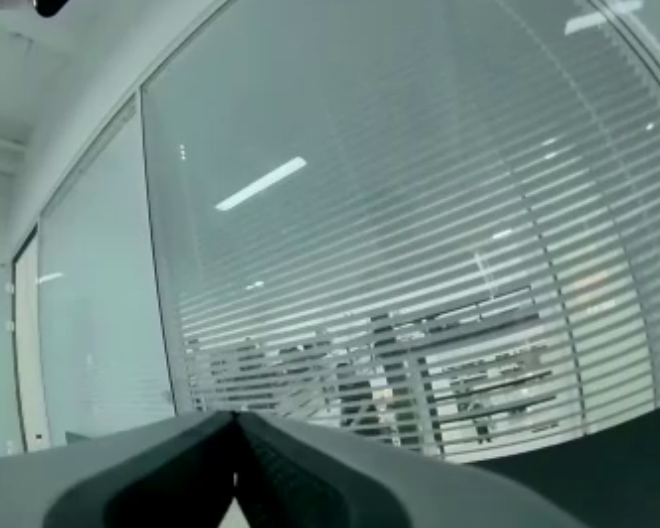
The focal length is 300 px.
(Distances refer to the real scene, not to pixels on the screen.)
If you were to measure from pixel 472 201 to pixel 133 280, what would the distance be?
89.4 cm

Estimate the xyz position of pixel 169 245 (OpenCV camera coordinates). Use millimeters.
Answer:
(-437, -52, 740)

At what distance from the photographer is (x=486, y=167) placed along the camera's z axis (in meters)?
0.489

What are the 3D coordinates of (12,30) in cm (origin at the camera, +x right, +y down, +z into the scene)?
(-178.7, -147.9, 84.2)

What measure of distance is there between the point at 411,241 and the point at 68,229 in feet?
4.660

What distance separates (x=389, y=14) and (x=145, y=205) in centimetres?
83.2

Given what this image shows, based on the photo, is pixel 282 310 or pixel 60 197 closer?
pixel 282 310

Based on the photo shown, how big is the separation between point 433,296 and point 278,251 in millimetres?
308

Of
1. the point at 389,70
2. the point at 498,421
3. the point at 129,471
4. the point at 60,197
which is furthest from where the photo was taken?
the point at 60,197

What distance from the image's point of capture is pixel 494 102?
0.485 metres

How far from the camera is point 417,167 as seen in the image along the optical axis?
0.532 m

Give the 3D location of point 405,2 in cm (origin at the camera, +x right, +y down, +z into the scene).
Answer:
(20.0, -55.4, 54.7)

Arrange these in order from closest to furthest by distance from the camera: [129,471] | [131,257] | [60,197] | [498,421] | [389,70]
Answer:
[129,471] → [498,421] → [389,70] → [131,257] → [60,197]

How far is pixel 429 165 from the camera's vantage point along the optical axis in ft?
1.722

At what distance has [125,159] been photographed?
87.7 centimetres

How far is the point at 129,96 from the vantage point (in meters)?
0.881

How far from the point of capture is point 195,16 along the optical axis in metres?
0.779

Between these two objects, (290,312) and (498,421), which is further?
(290,312)

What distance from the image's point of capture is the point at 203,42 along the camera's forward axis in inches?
30.52

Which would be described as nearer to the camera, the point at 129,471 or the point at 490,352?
the point at 129,471

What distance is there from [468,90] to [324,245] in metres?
0.391

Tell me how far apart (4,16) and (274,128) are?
2.049 m

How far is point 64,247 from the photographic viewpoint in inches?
40.06
